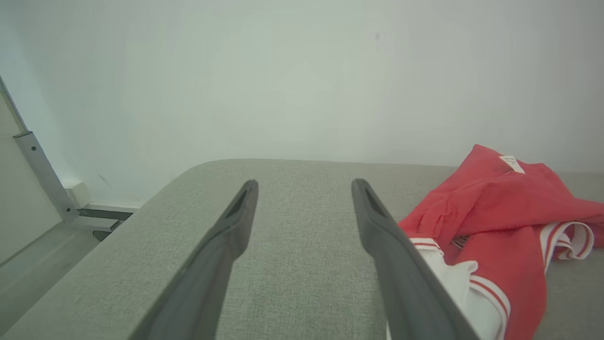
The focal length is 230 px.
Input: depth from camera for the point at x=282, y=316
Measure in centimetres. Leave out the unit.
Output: 20.3
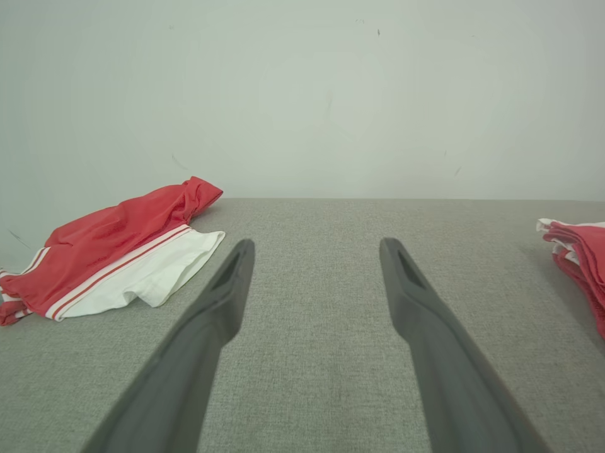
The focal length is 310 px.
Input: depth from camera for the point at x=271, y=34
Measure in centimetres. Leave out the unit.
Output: 55.1
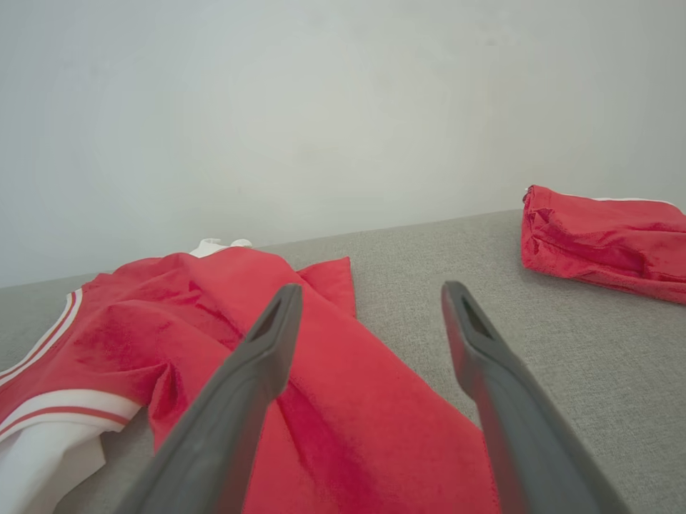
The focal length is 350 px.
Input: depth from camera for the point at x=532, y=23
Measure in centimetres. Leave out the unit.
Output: 49.0
